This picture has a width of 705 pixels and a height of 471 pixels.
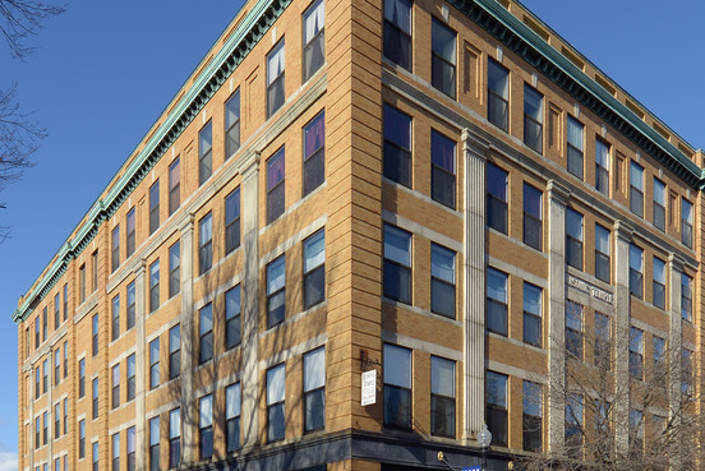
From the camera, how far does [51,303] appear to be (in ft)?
236

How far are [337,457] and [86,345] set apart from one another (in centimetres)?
3430

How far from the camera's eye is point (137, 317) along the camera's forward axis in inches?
1988

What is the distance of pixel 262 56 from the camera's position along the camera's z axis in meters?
38.4

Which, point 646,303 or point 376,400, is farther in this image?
point 646,303

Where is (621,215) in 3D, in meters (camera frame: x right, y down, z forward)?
(11.31, -0.87, 44.43)

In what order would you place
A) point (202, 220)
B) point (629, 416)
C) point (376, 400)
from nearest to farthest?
point (376, 400)
point (629, 416)
point (202, 220)

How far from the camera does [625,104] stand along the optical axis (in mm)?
45704

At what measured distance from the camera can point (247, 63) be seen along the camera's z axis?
130 feet

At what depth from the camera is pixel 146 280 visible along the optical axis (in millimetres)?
50205

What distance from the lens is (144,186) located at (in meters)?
51.9

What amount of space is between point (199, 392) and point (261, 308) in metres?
7.23

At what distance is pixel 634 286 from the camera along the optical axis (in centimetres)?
4525

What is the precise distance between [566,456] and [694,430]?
15.5ft

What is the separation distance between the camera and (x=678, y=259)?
49.1m

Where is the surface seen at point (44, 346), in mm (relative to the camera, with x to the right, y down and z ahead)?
(-20196, 7323, 73230)

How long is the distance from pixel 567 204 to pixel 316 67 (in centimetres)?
1214

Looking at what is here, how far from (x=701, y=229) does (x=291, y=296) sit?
87.0 ft

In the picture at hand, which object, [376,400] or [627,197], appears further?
[627,197]

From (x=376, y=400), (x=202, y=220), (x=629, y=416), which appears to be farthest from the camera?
(x=202, y=220)

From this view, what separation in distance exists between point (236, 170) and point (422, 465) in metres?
13.6

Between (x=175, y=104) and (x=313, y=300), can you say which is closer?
(x=313, y=300)

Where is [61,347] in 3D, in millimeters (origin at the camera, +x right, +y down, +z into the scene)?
(-17714, 6897, 68077)
